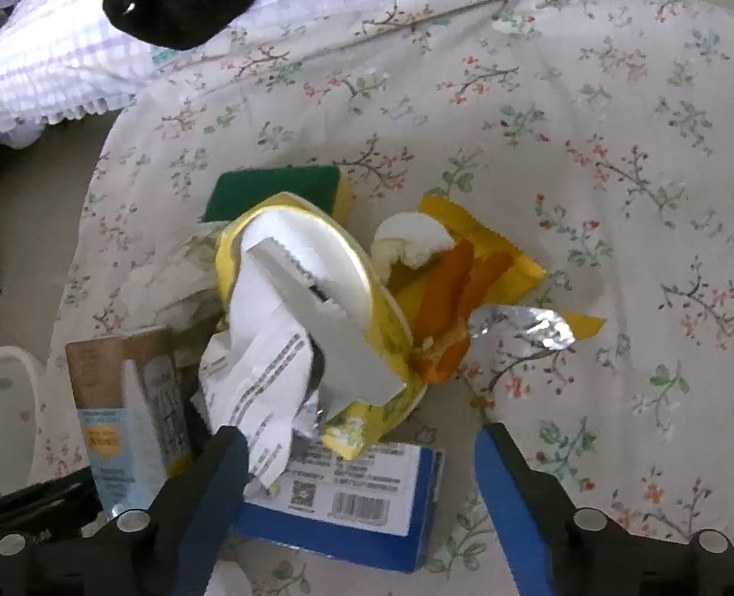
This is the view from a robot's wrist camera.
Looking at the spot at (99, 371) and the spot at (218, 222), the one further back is the spot at (218, 222).
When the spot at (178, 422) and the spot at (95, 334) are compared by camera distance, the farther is the spot at (95, 334).
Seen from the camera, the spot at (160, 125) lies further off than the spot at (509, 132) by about 11 centimeters.
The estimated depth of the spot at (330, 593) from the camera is 17 centimeters.
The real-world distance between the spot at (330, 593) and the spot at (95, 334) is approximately 25 centimeters.
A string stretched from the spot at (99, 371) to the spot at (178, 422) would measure 4 centimeters.
